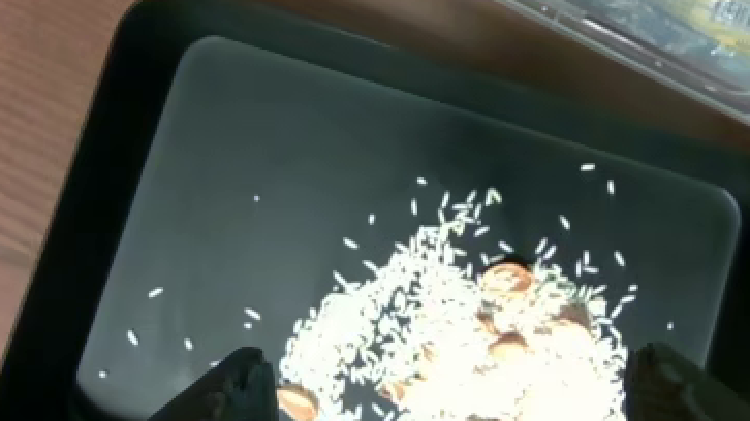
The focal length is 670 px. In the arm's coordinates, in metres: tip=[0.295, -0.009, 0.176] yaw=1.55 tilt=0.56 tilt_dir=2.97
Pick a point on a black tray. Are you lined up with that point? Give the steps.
Black tray: pixel (271, 124)
Going straight down, the gripper lands at: (400, 267)
Gap right in the picture ≈ -0.054 m
Gap up in the picture ≈ 0.059 m
Picture right, in the arm's axes = (cos(yaw), sin(yaw)) = (cos(1.55), sin(1.55)) = (0.021, 1.000)
Picture up, in the arm's axes = (-sin(yaw), cos(yaw)) = (-1.000, 0.021)
Move = gap right × picture right + gap up × picture up = -0.054 × (0.021, 1.000) + 0.059 × (-1.000, 0.021) = (-0.060, -0.053) m
New position = tip + move = (0.295, -0.009) + (-0.060, -0.053) = (0.235, -0.062) m
Distance to move = √((-0.060)² + (-0.053)²) = 0.080 m
Lined up (within 0.02 m)? 0.080 ≥ 0.02, so no
